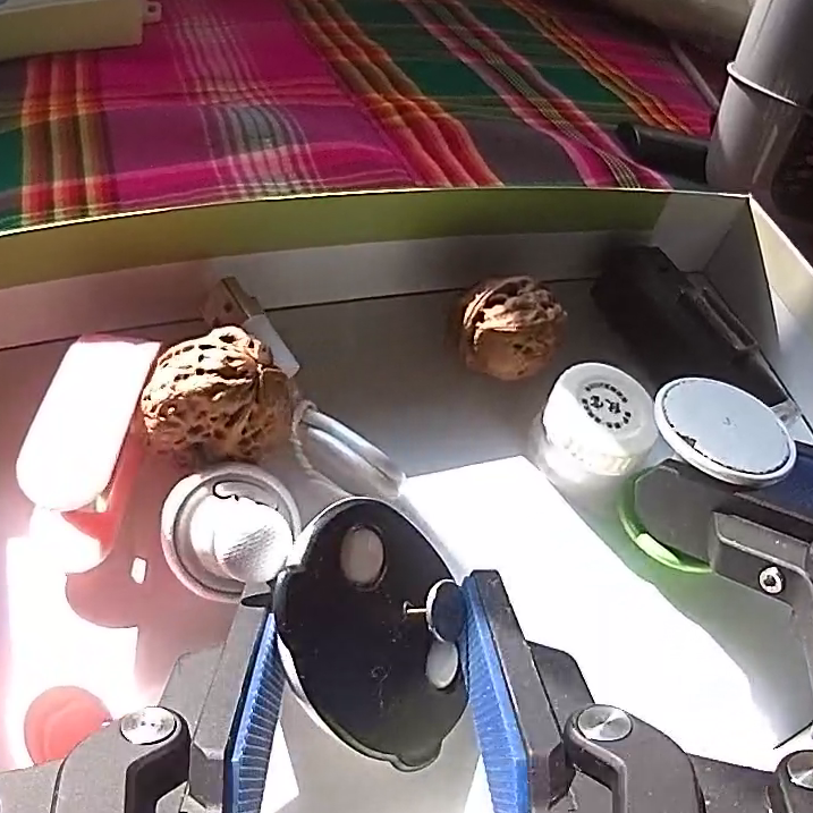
How far away does the smaller walnut at (515, 320) sit from the point where this was shot?
The depth is 15.6 centimetres.
With the gripper opened to 1.2 centimetres, will the large rough walnut at (218, 396) fit between the fingers? Return a boolean.
false
What's the camera depth reading for the large rough walnut at (218, 396)?
The camera is 12.4 centimetres from the large rough walnut at (218, 396).
